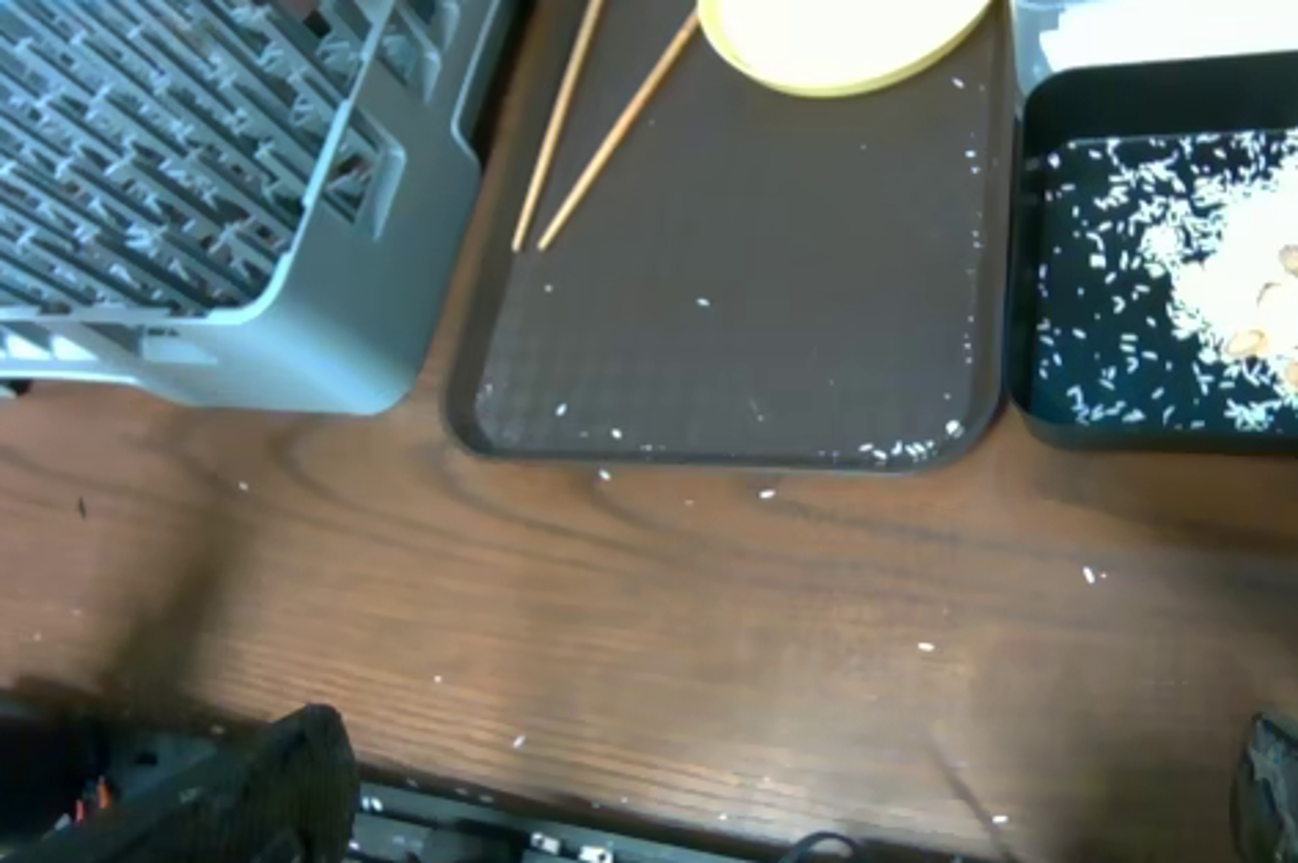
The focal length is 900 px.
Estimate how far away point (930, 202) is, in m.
0.457
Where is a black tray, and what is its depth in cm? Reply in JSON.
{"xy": [1109, 122], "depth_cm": 43.4}
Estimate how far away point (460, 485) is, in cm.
47.9
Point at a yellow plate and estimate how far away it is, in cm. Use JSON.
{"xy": [823, 31], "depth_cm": 51.5}
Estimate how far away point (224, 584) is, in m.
0.501
